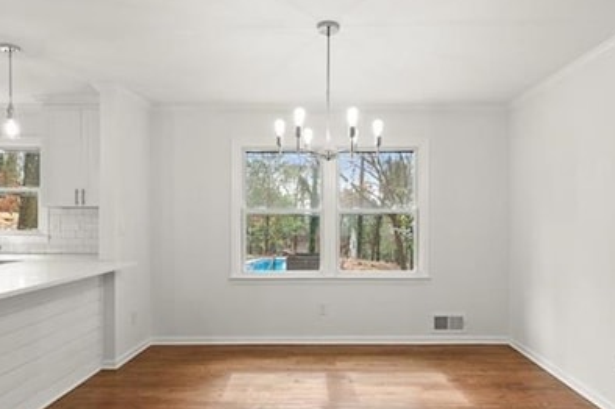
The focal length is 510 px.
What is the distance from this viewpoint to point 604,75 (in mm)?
3429

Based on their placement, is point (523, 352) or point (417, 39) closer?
point (417, 39)

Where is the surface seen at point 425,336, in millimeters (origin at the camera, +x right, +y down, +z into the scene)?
(1211, 1355, 5176)

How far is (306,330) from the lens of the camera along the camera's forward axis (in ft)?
17.2

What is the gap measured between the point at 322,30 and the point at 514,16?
1114 mm

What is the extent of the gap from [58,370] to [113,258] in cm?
107

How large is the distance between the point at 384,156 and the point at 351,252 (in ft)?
3.47

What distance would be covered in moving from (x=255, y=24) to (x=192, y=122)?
7.91 feet

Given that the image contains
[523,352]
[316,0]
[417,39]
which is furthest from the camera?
[523,352]

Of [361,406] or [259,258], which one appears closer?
[361,406]

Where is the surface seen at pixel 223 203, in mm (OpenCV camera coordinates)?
(-850, -3, 5289)

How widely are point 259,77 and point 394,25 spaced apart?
145 centimetres

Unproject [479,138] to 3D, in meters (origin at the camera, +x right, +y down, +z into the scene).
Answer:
(1.78, -0.68, 5.26)

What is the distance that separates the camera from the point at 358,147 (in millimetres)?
5305

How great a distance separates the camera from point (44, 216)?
5.33m

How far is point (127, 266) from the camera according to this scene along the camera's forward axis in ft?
14.2

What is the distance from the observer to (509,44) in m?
3.43

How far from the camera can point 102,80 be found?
4.41m

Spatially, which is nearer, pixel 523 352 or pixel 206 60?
pixel 206 60

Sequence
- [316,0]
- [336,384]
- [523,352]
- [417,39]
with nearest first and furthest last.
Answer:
[316,0], [417,39], [336,384], [523,352]

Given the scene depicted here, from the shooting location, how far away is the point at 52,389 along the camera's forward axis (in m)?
3.63

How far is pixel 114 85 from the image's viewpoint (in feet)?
14.8

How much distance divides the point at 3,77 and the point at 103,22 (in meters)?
1.88
